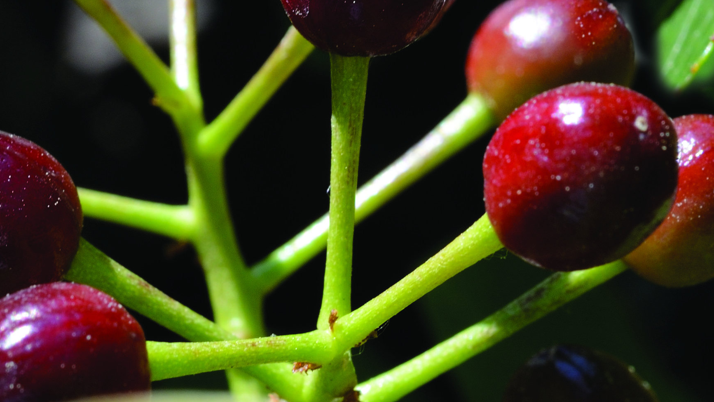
What's the spatial distance between the cherry stem at <477, 339> and the green branch stem at <382, 186>? (Unit: inches)
=> Approximately 0.5 in.
